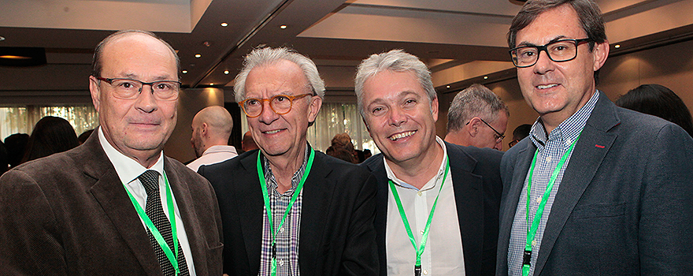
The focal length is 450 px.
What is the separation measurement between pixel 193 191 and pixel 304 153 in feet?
1.71

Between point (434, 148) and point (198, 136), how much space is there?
3.32 metres

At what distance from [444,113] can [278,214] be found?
12928 mm

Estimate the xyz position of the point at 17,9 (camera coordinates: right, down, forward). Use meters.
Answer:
(-4.38, -1.71, 6.00)

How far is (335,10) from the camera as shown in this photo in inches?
283

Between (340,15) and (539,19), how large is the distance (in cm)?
611

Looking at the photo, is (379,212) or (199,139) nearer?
(379,212)

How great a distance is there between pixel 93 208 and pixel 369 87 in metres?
1.21

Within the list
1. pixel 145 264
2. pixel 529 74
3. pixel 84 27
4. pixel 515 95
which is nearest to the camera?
pixel 145 264

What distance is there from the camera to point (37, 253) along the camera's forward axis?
1.18 m

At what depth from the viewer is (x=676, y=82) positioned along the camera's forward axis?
8039mm

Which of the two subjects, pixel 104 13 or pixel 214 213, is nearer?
pixel 214 213

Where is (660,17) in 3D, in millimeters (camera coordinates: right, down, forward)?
(5125, -1961, 7348)

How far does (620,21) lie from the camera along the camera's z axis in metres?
7.95

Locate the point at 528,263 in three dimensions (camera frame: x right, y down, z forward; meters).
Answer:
(0.66, 0.45, 1.62)

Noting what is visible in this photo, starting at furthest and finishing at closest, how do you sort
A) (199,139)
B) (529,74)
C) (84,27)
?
(84,27) > (199,139) > (529,74)

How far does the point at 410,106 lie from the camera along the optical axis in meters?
2.02

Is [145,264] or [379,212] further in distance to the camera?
[379,212]

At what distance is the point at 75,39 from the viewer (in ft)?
22.6

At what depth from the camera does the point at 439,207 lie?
205cm

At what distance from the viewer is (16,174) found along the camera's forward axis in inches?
48.2

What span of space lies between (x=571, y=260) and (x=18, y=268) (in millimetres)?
1613

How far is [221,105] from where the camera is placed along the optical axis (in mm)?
12523
